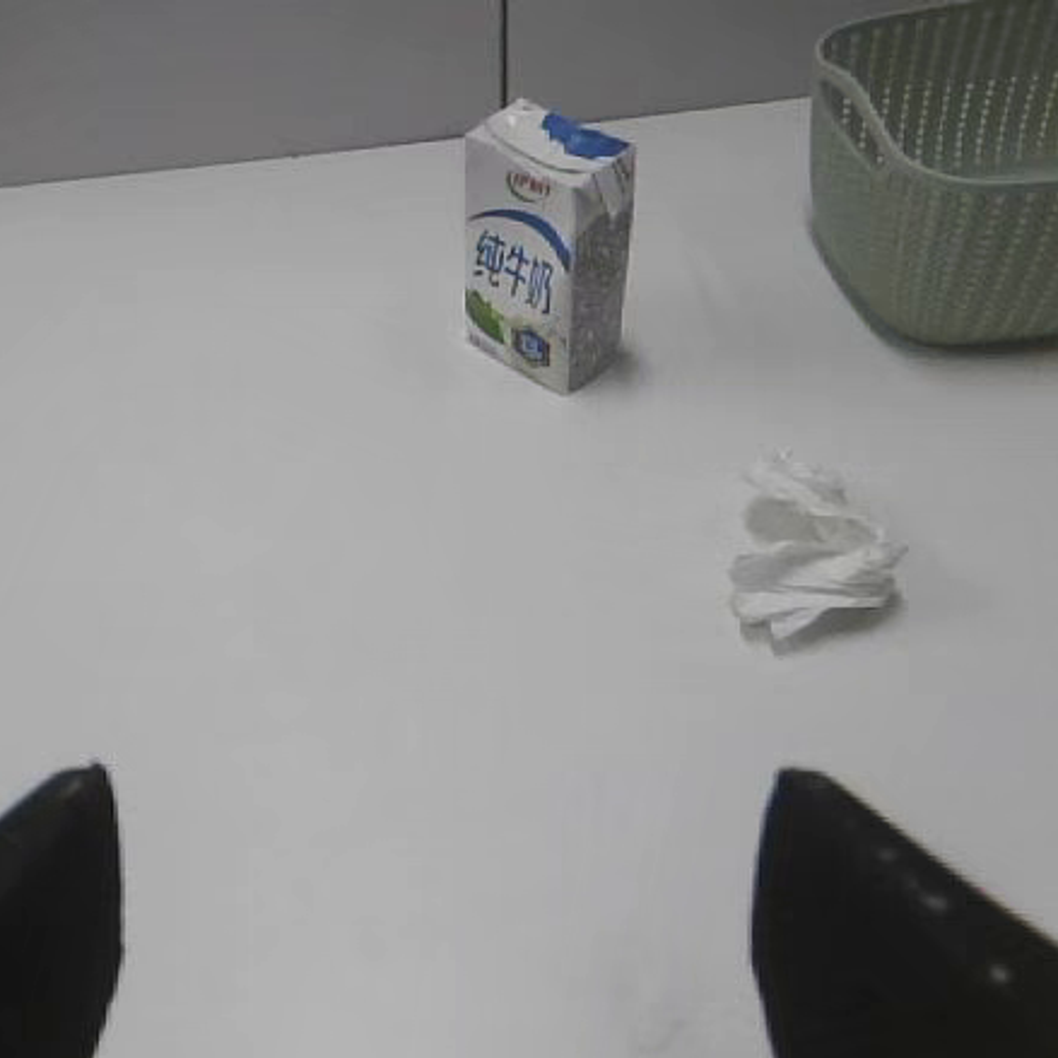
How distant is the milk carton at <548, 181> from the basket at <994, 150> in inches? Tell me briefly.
12.0 inches

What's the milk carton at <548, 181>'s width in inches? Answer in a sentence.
That'd be about 2.7 inches.

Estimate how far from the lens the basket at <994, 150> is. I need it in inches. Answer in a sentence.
It's roughly 24.2 inches from the lens.

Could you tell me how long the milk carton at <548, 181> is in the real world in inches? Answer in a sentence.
I make the milk carton at <548, 181> about 4.4 inches.

